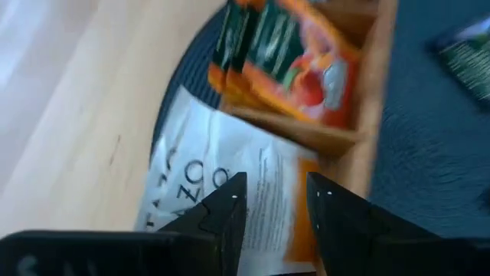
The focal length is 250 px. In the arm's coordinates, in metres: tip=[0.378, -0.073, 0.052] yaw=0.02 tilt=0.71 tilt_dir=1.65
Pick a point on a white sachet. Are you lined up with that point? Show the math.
White sachet: at (222, 169)
Spot straight below the gripper: (269, 185)
Error right in the picture ≈ -0.020 m
Error up in the picture ≈ 0.005 m
Picture right, in the arm's axes = (cos(yaw), sin(yaw)) = (cos(0.02), sin(0.02)) = (1.000, 0.020)
Picture up, in the arm's axes = (-sin(yaw), cos(yaw)) = (-0.020, 1.000)
Move = error right · picture right + error up · picture up = -0.020 · (1.000, 0.020) + 0.005 · (-0.020, 1.000) = (-0.020, 0.005) m
Goal = tip + move = (0.378, -0.073) + (-0.020, 0.005) = (0.358, -0.068) m
Length of the move = √((-0.020)² + 0.005²) = 0.021 m
Lined up (within 0.02 m)? 0.021 ≥ 0.02, so no
